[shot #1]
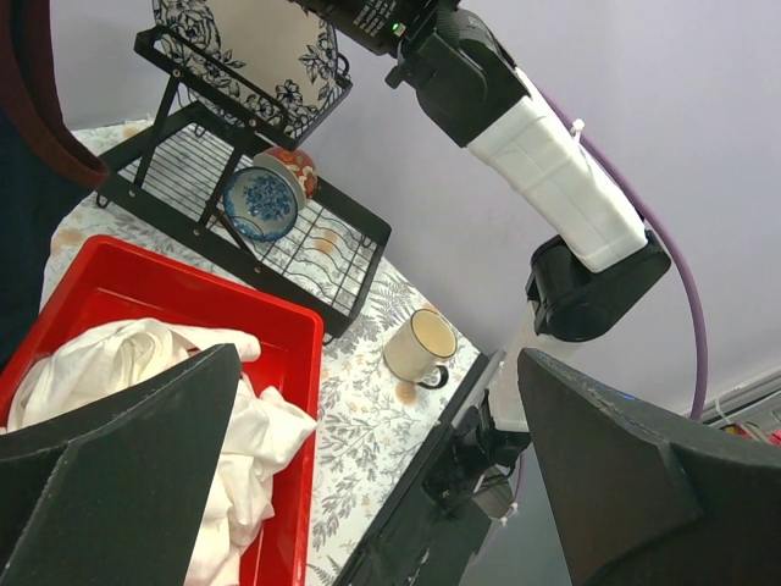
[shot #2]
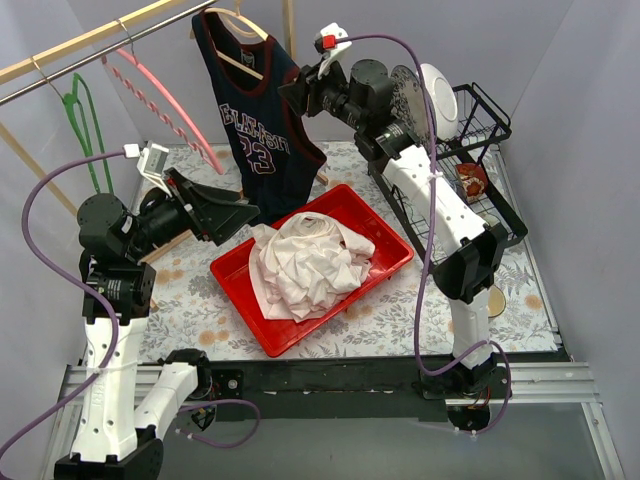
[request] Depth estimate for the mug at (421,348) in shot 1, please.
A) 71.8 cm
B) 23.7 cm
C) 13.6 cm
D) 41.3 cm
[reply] A
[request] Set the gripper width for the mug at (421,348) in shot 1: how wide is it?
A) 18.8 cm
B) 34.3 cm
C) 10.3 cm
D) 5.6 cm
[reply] C
